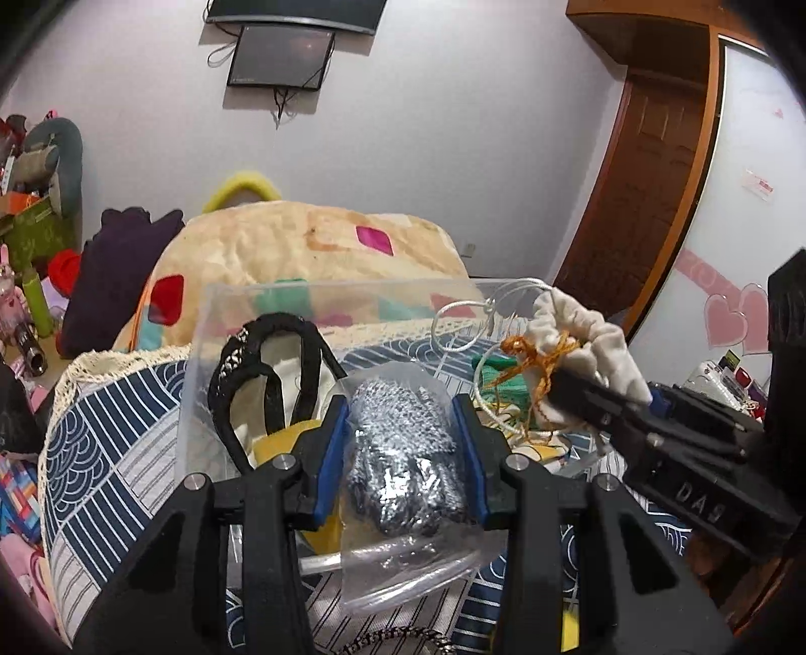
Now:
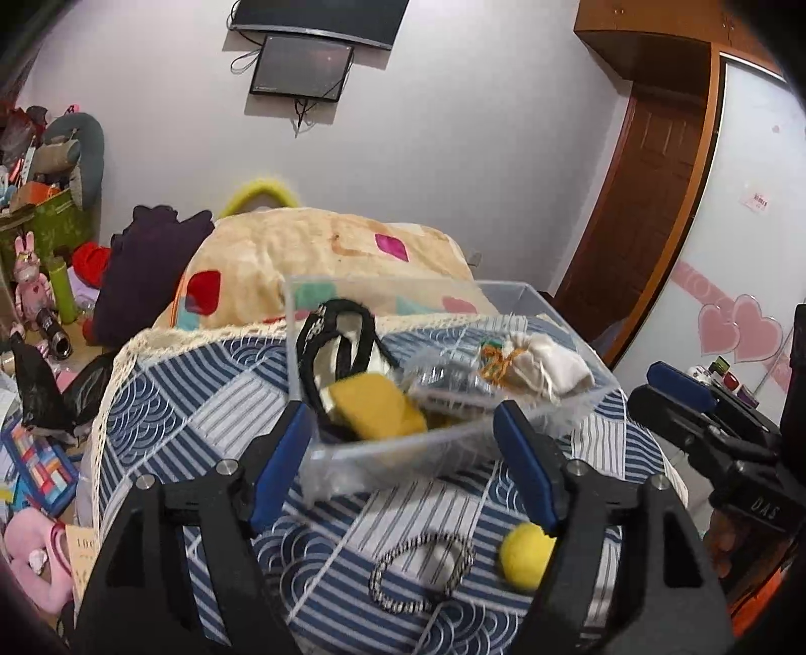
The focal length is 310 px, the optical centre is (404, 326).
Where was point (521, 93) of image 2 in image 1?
[513, 78]
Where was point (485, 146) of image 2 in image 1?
[476, 133]
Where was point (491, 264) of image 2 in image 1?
[486, 255]
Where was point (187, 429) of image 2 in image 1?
[113, 477]
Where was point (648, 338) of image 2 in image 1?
[652, 331]
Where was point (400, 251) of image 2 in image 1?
[384, 244]
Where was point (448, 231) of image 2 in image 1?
[438, 221]
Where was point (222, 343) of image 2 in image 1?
[155, 369]
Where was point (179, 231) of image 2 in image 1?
[147, 233]
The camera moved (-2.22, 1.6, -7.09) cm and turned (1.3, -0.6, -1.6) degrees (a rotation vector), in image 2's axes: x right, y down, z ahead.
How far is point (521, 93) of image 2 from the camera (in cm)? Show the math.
Same point in image 1: (513, 78)
Lens distortion: too large to triangulate
Depth ≈ 128.8 cm
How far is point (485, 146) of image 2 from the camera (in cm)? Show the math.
Same point in image 1: (476, 133)
Lens distortion: too large to triangulate
Depth ≈ 145.1 cm
